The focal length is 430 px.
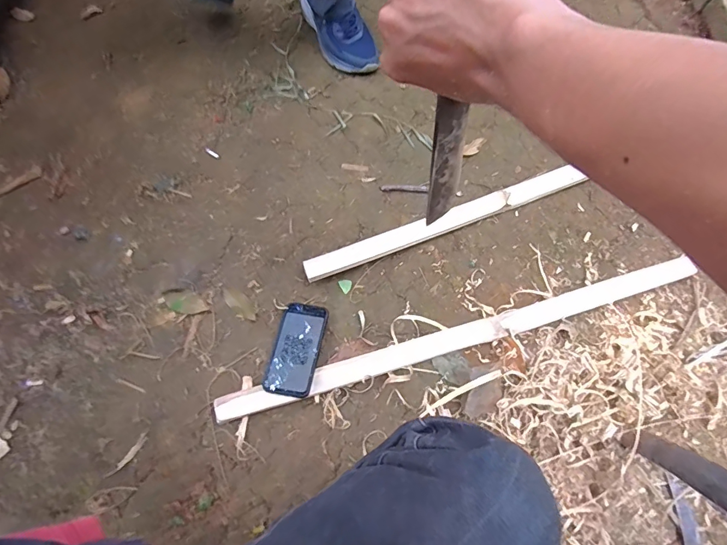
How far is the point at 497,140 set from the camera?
92.5 cm

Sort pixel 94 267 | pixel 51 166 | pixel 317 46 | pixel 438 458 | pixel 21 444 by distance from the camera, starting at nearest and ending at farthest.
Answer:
pixel 438 458, pixel 21 444, pixel 94 267, pixel 51 166, pixel 317 46

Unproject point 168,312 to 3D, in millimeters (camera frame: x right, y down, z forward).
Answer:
(-348, 72, 786)

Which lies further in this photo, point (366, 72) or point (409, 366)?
point (366, 72)

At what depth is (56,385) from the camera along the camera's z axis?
760 mm

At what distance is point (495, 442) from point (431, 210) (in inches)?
10.63

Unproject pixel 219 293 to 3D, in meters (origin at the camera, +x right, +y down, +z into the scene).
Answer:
(-0.265, 0.039, 0.804)

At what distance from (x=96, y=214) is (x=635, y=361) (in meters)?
1.05

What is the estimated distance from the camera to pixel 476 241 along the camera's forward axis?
2.726 ft

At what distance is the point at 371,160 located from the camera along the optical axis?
90.5cm

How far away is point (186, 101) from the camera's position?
0.97 m

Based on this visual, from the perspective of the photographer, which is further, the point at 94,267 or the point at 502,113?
the point at 502,113

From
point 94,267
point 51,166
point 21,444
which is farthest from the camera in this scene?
point 51,166

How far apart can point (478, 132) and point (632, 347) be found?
0.53m

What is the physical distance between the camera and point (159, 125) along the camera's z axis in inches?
37.49

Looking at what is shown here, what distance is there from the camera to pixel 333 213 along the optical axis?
0.85 m

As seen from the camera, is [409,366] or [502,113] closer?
[409,366]

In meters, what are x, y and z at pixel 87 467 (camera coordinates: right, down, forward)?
(-0.436, 0.308, 0.709)

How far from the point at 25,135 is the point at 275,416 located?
823 mm

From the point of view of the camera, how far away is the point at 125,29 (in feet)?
3.57

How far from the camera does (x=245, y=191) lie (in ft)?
2.85

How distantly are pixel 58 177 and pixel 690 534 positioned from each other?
129.1cm

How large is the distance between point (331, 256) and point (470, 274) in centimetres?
26.6
